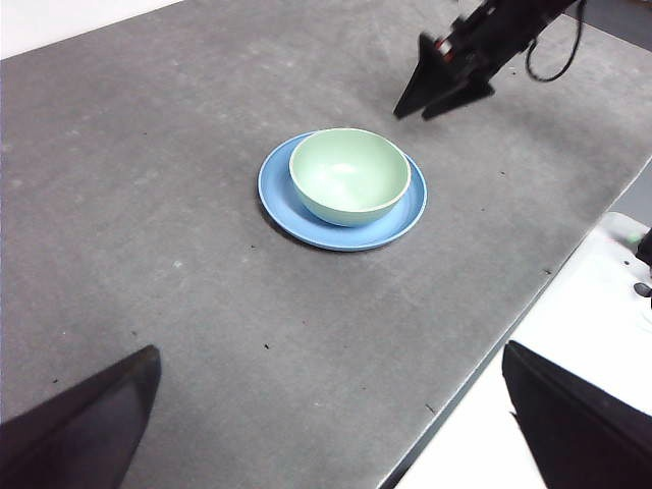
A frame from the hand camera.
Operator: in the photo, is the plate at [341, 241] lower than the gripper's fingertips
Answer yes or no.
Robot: No
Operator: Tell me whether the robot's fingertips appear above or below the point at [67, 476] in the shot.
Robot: Above
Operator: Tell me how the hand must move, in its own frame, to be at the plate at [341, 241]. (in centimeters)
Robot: Right 0.8 centimeters / down 10.5 centimeters / forward 37.4 centimeters
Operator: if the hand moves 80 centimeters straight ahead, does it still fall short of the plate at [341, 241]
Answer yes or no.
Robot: No
